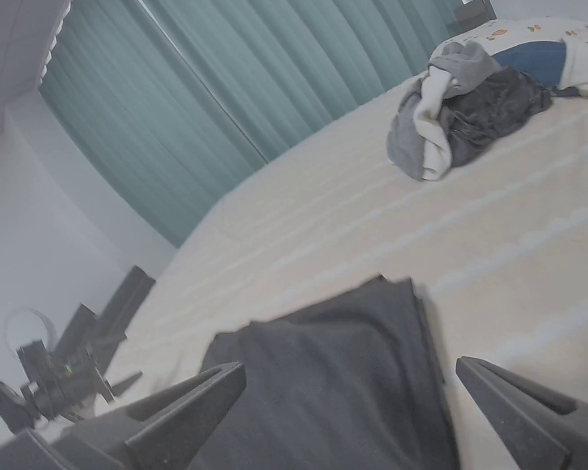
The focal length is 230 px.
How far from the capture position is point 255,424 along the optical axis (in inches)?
7.18

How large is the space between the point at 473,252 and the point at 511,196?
0.09m

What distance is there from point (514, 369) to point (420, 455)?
8.1cm

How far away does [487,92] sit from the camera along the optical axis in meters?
0.23

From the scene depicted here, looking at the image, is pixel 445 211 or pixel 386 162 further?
pixel 386 162

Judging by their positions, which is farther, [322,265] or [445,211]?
[322,265]

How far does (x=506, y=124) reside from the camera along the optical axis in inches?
9.20

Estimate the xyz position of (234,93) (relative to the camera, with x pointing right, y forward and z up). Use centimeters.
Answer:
(-44.6, 151.2, 98.3)

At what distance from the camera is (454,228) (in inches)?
7.99

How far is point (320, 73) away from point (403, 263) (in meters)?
1.53

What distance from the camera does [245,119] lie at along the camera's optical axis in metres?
1.62

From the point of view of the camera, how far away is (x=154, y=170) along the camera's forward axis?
2040 mm

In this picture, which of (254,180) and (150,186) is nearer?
(254,180)

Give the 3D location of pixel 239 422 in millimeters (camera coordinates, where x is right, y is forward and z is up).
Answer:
(-65, 197, -188)

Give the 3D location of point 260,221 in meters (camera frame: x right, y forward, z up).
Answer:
(-0.091, 0.639, 0.036)

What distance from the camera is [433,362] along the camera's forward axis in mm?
128

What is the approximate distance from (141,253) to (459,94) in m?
2.81

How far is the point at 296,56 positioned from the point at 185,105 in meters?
0.90

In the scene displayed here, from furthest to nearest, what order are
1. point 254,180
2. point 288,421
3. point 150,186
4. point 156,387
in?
1. point 150,186
2. point 254,180
3. point 156,387
4. point 288,421

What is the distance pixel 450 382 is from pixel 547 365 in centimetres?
6.7

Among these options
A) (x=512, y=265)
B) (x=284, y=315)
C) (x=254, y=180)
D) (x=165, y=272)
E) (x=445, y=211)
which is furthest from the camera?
(x=254, y=180)

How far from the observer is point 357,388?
148 mm

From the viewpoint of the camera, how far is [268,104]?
1.52 metres
